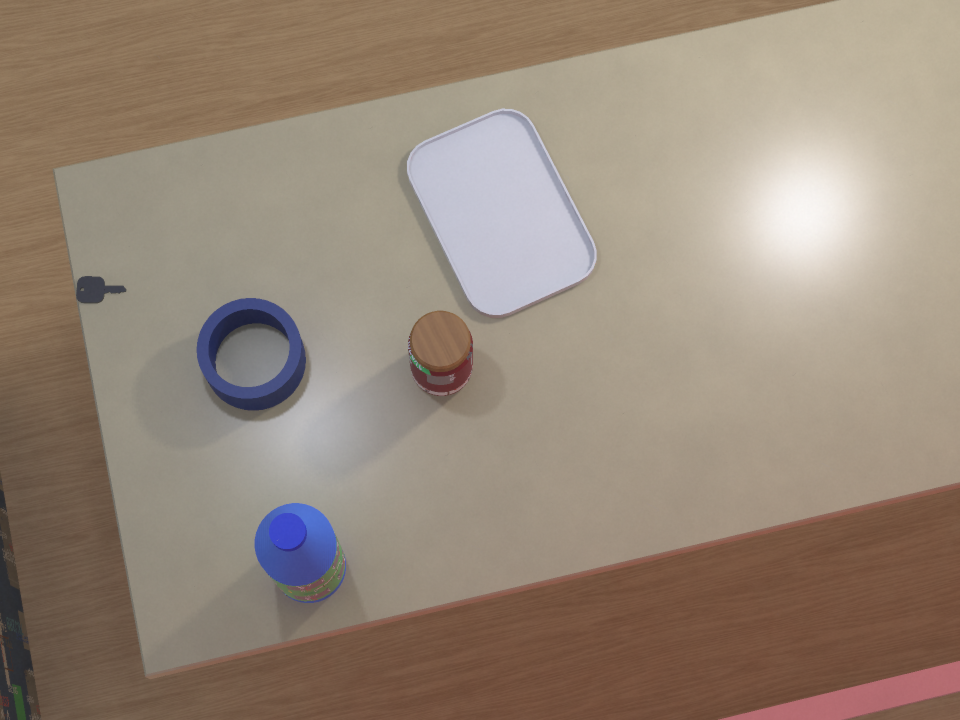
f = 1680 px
Determine whether the tray at pixel (501, 213) is narrower than 0.3 ft. Answer: No.
The jar at pixel (440, 353) — depth? Round it. Tell me briefly. Answer: Roughly 5 ft.
How far is the roll of tape at pixel (239, 318) to the tray at pixel (501, 213)? Round it. Tell me briefly. Answer: Straight line: 1 ft.
Please tell me the depth of the key at pixel (95, 289) as seen from the camera. Round it. Tell me briefly. Answer: Roughly 5 ft.
Wider than 0.2 ft? I mean the roll of tape at pixel (239, 318). Answer: Yes.
